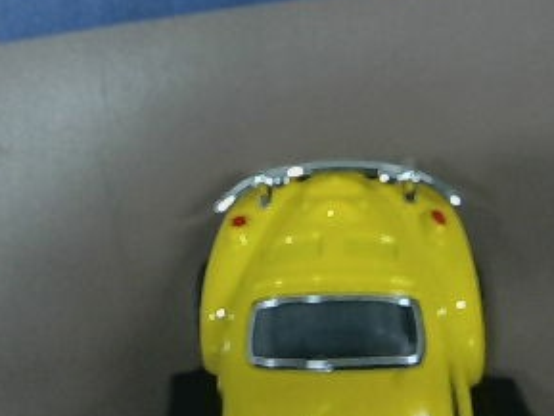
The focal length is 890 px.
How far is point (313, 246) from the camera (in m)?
0.144
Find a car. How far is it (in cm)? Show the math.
Location: (340, 313)
Edge pixels: (204, 364), (484, 364)
Size in the image = 484 - 204 = 280 px
True size ≈ 4.5 cm
Depth = focal length · true size / size in the image = 890 · 4.5 / 280 = 14.3 cm
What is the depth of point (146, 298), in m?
0.165
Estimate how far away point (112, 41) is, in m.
0.165
